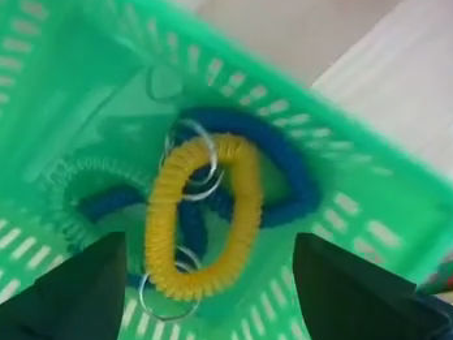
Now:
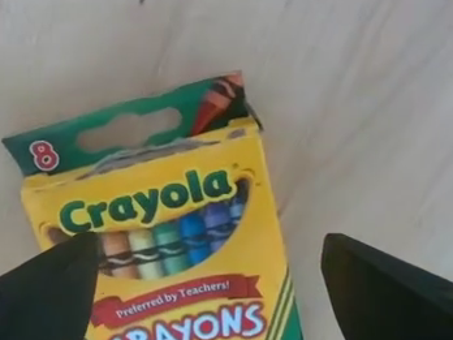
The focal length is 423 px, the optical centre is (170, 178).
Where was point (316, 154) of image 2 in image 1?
out of view
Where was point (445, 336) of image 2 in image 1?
on the gripper
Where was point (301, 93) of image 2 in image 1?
out of view
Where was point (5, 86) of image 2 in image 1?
out of view
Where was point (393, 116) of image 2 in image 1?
out of view
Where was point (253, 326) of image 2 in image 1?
out of view
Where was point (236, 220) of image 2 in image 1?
out of view
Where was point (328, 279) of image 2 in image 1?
on the gripper
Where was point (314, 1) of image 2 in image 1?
out of view
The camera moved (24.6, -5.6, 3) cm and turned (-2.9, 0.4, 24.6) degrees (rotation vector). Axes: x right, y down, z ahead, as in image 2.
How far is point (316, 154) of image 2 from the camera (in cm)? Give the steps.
In image 1: out of view, so can't triangulate
Depth by eye ≈ 13.0 cm
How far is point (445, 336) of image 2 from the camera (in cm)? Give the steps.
In image 1: it moves with the camera, so can't triangulate
Depth by eye ≈ 6.5 cm
